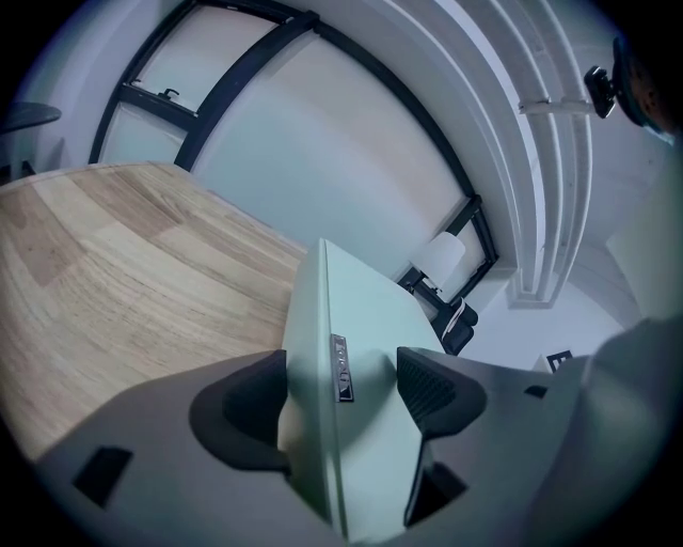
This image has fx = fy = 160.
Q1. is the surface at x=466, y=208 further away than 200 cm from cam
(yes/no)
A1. no

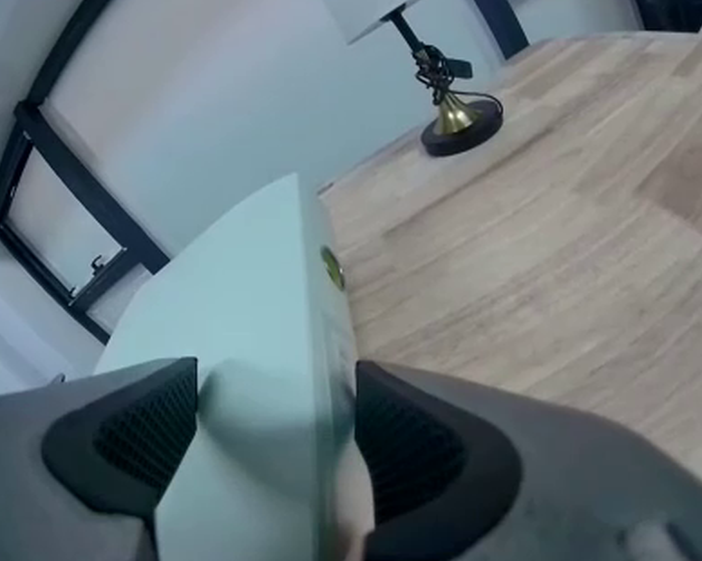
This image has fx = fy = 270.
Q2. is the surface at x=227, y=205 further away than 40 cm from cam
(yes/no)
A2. yes

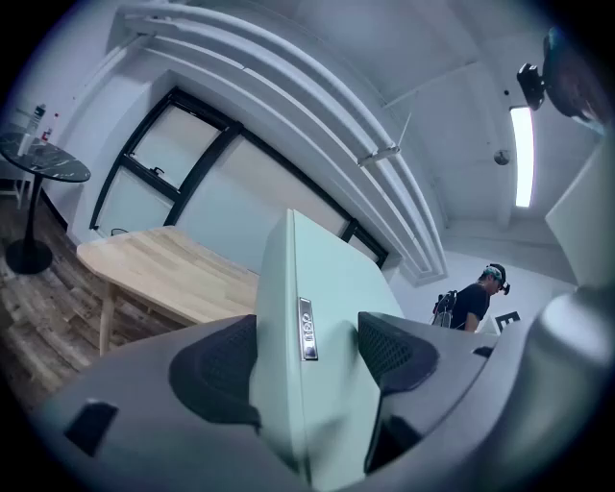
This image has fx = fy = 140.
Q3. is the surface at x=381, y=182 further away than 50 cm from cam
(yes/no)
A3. yes

